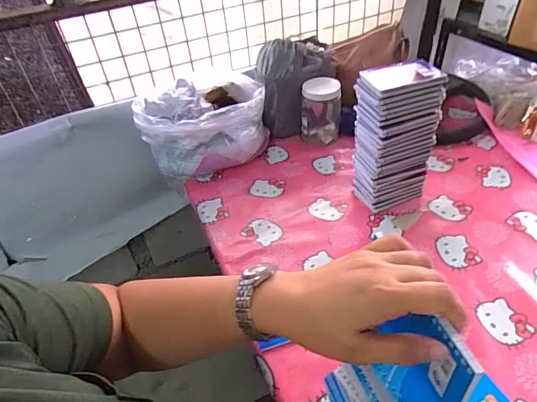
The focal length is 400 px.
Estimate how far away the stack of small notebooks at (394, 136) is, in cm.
81.9
